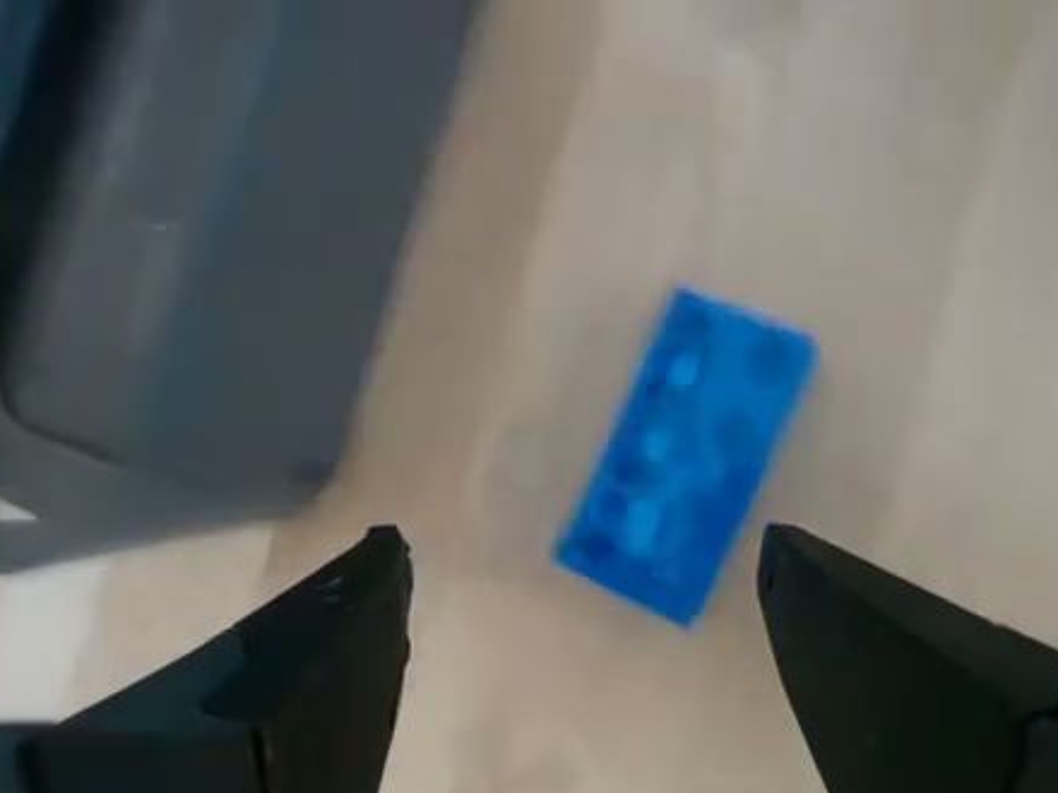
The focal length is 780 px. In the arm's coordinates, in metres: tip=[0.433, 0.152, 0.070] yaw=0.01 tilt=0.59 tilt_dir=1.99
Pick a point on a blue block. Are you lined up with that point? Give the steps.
Blue block: pixel (688, 452)
Going straight down, the gripper lands at: (634, 580)
Gap right in the image ≈ 0.012 m
Gap up in the image ≈ 0.025 m
Image right, in the arm's axes = (cos(yaw), sin(yaw)) = (cos(0.01), sin(0.01)) = (1.000, 0.010)
Image up, in the arm's axes = (-sin(yaw), cos(yaw)) = (-0.010, 1.000)
Move = gap right × image right + gap up × image up = 0.012 × (1.000, 0.010) + 0.025 × (-0.010, 1.000) = (0.012, 0.025) m
New position = tip + move = (0.433, 0.152) + (0.012, 0.025) = (0.445, 0.177) m
Distance to move = √(0.012² + 0.025²) = 0.028 m
Lined up (within 0.02 m)? 0.028 ≥ 0.02, so no
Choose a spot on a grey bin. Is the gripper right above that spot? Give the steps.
Grey bin: pixel (176, 241)
Going straight down, the gripper lands at: (634, 580)
Gap right in the image ≈ -0.128 m
Gap up in the image ≈ 0.095 m
Image right, in the arm's axes = (cos(yaw), sin(yaw)) = (cos(0.01), sin(0.01)) = (1.000, 0.010)
Image up, in the arm's axes = (-sin(yaw), cos(yaw)) = (-0.010, 1.000)
Move = gap right × image right + gap up × image up = -0.128 × (1.000, 0.010) + 0.095 × (-0.010, 1.000) = (-0.129, 0.094) m
New position = tip + move = (0.433, 0.152) + (-0.129, 0.094) = (0.304, 0.246) m
Distance to move = √((-0.129)² + 0.094²) = 0.160 m
Lined up (within 0.02 m)? 0.160 ≥ 0.02, so no
